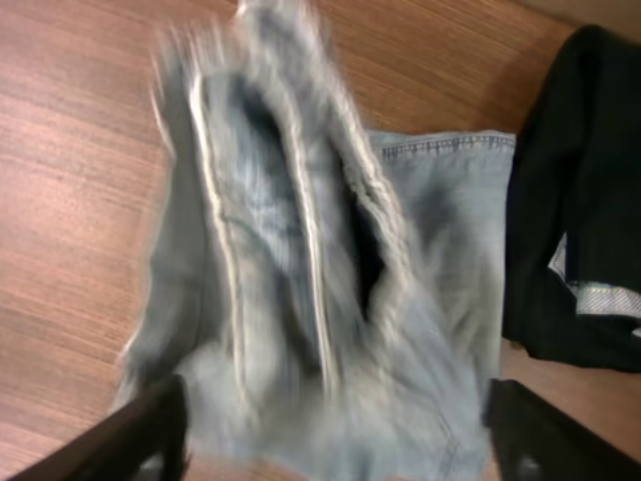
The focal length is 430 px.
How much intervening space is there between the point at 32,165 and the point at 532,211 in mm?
385

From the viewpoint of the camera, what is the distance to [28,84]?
0.349m

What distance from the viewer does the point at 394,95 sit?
1.183 feet

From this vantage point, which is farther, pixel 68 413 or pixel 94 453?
pixel 68 413

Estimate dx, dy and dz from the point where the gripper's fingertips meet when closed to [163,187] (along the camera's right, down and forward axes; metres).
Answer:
(-0.127, -0.076, 0.251)

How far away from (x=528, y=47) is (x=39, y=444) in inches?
19.92

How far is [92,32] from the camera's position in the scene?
0.354 meters

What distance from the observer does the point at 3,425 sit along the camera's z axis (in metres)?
0.330

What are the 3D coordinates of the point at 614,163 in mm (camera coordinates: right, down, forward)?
(222, -58, 309)

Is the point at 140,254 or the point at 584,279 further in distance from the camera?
the point at 140,254

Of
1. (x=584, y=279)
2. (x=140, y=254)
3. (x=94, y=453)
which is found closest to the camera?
(x=94, y=453)

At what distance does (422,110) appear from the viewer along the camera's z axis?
361 millimetres

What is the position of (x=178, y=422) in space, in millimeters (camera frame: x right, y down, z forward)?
(-28, 37, 89)

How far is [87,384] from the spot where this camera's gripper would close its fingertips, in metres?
0.308

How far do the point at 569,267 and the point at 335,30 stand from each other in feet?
0.876

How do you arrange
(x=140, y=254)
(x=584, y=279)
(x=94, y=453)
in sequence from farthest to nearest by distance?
1. (x=140, y=254)
2. (x=584, y=279)
3. (x=94, y=453)

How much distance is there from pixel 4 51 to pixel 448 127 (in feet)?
1.172

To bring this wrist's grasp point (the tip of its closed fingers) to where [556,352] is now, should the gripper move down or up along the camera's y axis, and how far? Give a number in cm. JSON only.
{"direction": "down", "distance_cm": 5.0}

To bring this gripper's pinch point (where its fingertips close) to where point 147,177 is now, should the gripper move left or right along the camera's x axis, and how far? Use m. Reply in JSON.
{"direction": "left", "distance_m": 0.140}

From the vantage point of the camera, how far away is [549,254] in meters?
0.315

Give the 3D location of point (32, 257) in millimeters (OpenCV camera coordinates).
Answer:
(-216, 13, 340)

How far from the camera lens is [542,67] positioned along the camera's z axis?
368mm

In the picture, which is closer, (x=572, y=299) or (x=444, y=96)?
(x=572, y=299)

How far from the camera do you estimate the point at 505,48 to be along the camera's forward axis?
368mm

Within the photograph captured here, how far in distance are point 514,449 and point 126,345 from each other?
1.041 ft

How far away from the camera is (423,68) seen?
363 millimetres

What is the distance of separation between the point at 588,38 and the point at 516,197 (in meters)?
0.149
